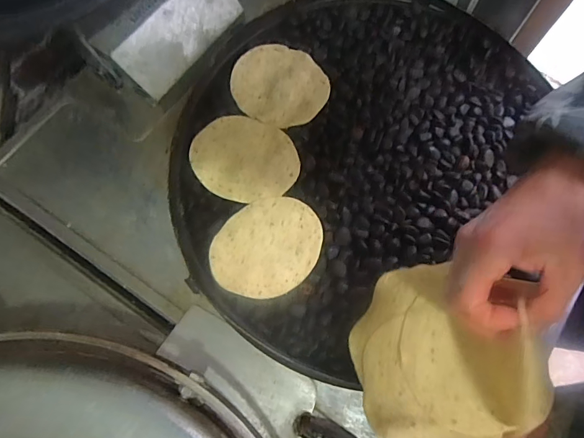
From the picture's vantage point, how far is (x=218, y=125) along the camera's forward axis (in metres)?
0.567

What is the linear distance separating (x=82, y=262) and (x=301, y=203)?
1.002 feet

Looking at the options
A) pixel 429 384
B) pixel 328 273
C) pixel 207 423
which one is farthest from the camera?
pixel 328 273

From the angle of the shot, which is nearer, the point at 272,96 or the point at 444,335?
the point at 444,335

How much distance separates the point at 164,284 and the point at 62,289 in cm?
13.4

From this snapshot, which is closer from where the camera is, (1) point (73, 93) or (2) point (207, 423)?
(2) point (207, 423)

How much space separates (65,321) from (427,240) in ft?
1.575

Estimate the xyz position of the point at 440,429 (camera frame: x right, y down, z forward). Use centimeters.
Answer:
(12.6, 17.7, 33.6)

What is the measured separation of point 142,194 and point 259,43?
0.274 meters

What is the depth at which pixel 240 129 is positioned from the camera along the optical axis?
1.860 ft

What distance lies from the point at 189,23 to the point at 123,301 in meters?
0.394

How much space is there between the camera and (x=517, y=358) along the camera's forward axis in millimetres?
340

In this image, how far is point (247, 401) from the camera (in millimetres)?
508

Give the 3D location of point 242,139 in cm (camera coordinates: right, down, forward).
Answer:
(-6.6, -10.8, 56.4)

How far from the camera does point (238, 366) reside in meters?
0.519

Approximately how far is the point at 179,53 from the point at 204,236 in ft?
0.890

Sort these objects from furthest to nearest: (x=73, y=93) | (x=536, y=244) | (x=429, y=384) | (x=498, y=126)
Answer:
(x=73, y=93), (x=498, y=126), (x=429, y=384), (x=536, y=244)

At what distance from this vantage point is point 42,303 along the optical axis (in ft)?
1.850

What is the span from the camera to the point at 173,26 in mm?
586

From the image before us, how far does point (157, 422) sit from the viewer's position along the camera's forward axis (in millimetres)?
404

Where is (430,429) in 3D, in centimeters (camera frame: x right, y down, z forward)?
(11.7, 17.8, 33.8)

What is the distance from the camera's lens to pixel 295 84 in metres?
0.584
